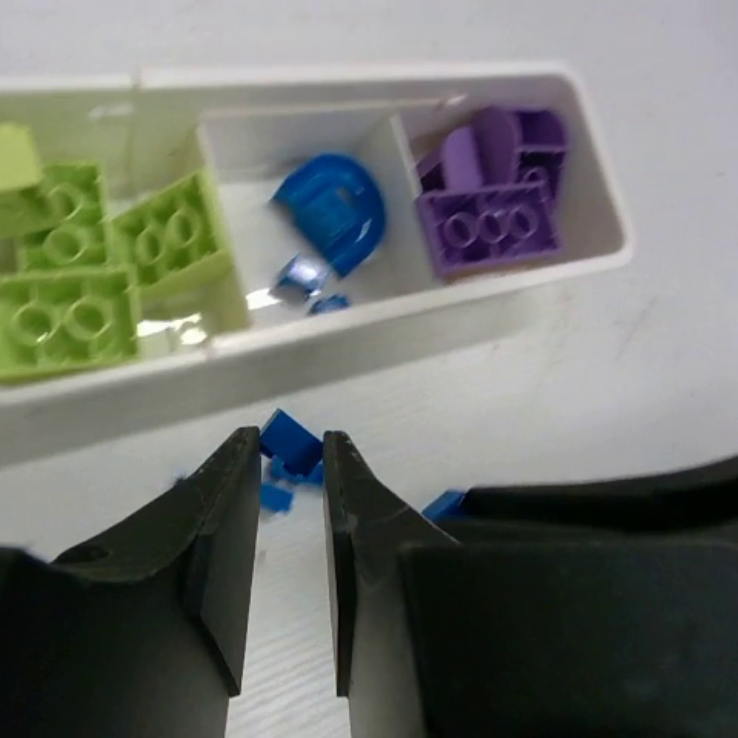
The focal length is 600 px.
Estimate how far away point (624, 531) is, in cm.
16.7
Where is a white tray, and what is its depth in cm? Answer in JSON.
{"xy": [248, 123], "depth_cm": 23.2}
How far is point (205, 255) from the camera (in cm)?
21.7
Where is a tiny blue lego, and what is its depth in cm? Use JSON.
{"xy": [275, 498], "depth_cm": 23.7}
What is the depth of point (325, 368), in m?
0.271
